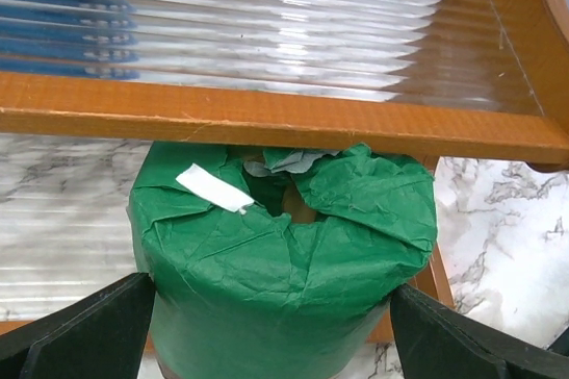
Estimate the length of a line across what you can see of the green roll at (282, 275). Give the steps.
Physical span ~ 8.5 cm
Edge pixels: (150, 275), (412, 276)
Span in pixels = sqrt((412 - 150)**2 + (276 - 275)**2) = 262 px
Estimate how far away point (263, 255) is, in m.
0.125
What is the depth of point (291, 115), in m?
0.139
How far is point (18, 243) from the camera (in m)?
0.259
